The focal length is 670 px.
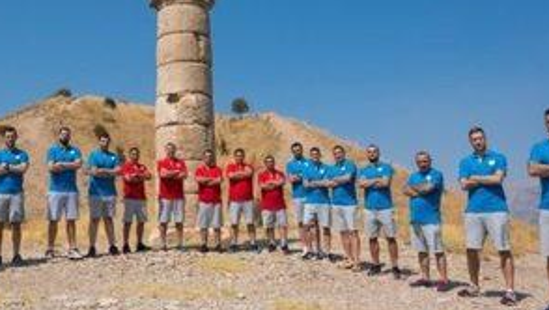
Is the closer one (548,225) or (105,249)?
(548,225)

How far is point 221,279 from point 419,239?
3106mm

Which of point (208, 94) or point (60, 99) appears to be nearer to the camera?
point (208, 94)

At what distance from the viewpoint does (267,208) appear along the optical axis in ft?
44.5

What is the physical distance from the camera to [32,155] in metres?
43.2

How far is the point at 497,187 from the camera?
9.43 meters

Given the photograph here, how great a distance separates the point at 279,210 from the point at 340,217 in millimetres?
1896

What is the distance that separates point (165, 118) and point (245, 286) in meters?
6.85

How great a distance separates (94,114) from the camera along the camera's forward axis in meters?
49.1

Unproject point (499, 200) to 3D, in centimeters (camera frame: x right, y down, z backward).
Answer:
(301, 60, -939)

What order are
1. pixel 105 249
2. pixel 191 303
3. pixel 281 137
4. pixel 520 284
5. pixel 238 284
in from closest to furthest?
pixel 191 303, pixel 238 284, pixel 520 284, pixel 105 249, pixel 281 137

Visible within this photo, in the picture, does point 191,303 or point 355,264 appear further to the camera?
point 355,264

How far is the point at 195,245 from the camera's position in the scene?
47.9 ft

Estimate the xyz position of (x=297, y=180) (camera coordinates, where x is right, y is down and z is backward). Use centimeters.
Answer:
(43, 49, -1344)

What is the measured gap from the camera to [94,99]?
51.3 metres

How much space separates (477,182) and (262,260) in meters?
4.49

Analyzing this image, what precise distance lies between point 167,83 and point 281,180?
4342mm

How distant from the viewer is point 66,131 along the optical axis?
11.8 metres

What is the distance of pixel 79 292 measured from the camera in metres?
9.07

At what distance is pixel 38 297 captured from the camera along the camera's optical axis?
8.47 m

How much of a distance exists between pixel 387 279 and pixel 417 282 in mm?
525

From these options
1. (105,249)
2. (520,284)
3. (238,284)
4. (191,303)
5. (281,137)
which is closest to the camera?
(191,303)

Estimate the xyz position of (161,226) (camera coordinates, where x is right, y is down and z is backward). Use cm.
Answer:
(-226, 142, -1318)
